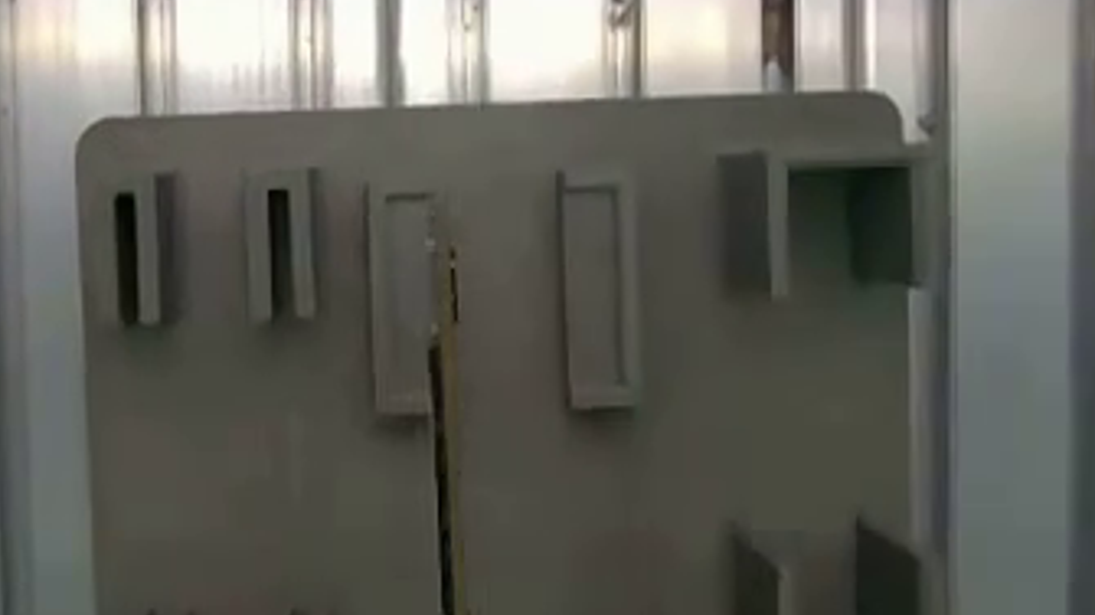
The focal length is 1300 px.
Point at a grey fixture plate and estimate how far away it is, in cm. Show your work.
Location: (688, 322)
Endpoints: (95, 490), (905, 463)
Apparent size = √((905 − 95)² + (490 − 463)²) = 810 px
Actual size ≈ 20.5 cm
Distance = focal length × actual size ÷ apparent size = 1300 × 20.5 ÷ 810 = 32.9 cm
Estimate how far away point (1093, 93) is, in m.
0.331
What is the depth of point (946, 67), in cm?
33.1
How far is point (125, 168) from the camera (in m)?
0.322
